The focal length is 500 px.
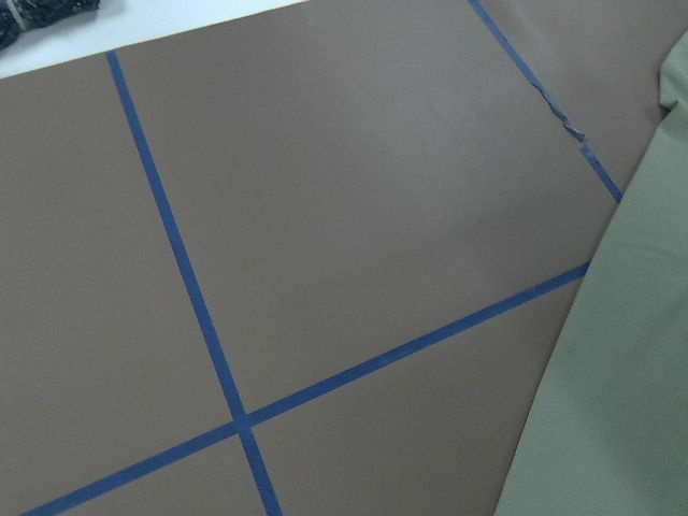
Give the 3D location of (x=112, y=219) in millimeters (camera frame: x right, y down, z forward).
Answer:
(-202, -36, 435)

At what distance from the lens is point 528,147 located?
1.638ft

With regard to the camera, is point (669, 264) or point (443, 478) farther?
point (669, 264)

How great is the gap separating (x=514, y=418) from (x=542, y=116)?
0.309m

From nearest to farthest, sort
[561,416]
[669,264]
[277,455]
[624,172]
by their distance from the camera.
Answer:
[277,455] → [561,416] → [669,264] → [624,172]

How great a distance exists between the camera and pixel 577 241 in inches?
18.12

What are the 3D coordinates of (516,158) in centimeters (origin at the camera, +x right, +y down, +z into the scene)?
(17.0, -10.1, 49.3)

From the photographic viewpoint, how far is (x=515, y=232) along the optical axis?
459 mm

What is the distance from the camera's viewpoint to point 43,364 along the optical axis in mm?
382

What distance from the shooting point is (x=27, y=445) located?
35.8 centimetres

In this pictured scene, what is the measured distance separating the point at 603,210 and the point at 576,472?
0.242 metres

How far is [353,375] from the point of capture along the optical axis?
396 millimetres

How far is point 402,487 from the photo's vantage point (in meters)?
0.366

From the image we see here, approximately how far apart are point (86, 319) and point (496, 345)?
0.333 m

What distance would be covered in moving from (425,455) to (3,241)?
15.22 inches

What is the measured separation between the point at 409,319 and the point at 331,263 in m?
0.082

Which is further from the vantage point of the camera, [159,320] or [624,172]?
[624,172]

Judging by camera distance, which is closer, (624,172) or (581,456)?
(581,456)

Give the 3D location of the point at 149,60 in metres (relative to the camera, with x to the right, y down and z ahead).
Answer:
(-0.198, -0.204, 0.509)

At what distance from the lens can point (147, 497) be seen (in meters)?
0.351

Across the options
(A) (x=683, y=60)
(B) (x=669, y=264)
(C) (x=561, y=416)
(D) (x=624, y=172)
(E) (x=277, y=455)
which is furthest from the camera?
(A) (x=683, y=60)

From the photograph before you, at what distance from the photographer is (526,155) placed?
0.495m

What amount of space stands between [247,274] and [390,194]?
0.497 feet
